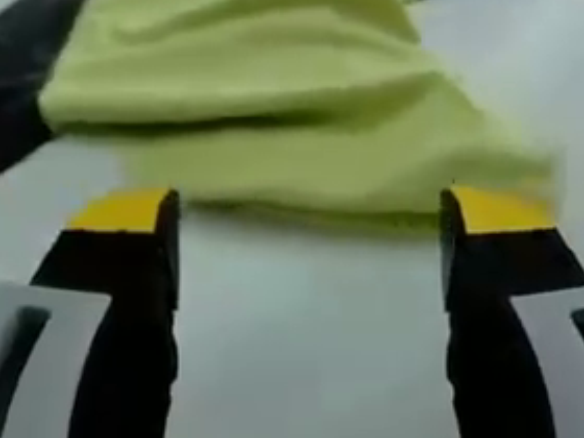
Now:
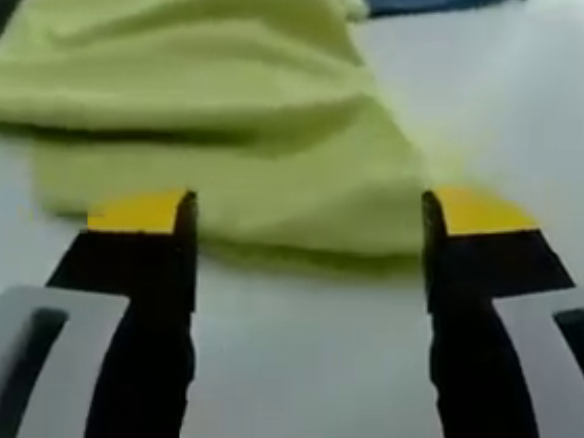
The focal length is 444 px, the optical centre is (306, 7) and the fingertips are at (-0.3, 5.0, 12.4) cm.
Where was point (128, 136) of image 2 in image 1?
[214, 124]
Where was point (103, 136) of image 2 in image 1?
[189, 126]
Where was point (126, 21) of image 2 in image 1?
[193, 15]
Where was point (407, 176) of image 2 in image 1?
[478, 143]
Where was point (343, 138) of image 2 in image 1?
[416, 111]
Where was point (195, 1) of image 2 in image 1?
out of view
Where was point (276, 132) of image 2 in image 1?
[354, 109]
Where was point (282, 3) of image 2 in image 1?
out of view
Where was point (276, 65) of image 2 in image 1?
[345, 48]
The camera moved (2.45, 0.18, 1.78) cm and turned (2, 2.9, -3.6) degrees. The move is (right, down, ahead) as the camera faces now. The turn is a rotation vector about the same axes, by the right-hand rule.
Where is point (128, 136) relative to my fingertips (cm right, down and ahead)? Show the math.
Same point in image 1: (214, 124)
Lens distortion: too large to triangulate
Depth by eye ≈ 19.4 cm
Right of the camera ≈ -8.5 cm
Down from the camera ≈ 6.2 cm
Offset = (right, down, depth) - fingertips = (-8.5, 6.2, 19.4) - (-0.3, 5.0, 12.4) = (-8.2, 1.2, 7.0) cm
Between the fingers? no
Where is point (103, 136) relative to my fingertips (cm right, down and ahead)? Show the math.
Same point in image 1: (189, 126)
Lens distortion: too large to triangulate
Depth by eye ≈ 19.4 cm
Right of the camera ≈ -9.9 cm
Down from the camera ≈ 6.3 cm
Offset = (right, down, depth) - fingertips = (-9.9, 6.3, 19.4) - (-0.3, 5.0, 12.4) = (-9.6, 1.3, 7.0) cm
Between the fingers? no
